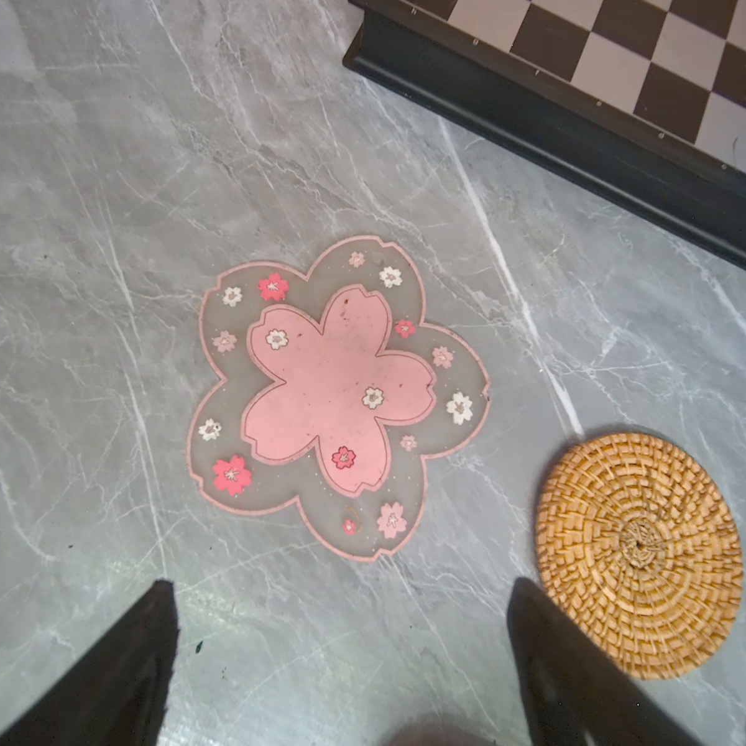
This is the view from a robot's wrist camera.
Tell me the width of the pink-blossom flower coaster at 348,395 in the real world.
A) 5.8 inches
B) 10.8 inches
A
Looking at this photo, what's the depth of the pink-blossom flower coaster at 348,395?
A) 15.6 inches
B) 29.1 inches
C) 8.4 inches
C
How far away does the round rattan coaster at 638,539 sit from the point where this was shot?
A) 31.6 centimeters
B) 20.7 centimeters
B
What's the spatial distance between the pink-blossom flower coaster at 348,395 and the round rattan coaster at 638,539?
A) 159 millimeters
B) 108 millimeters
A
